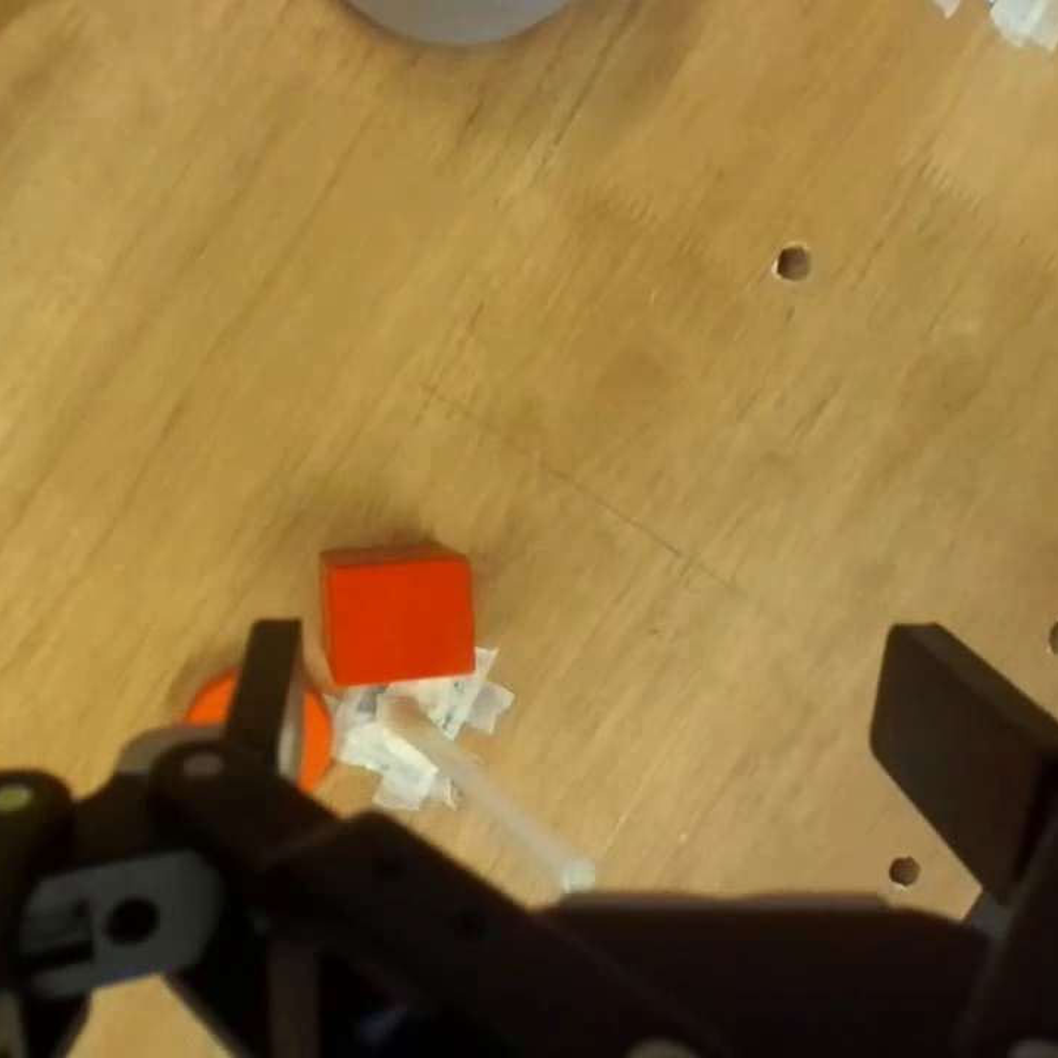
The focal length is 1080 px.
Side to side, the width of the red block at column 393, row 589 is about 3 cm.
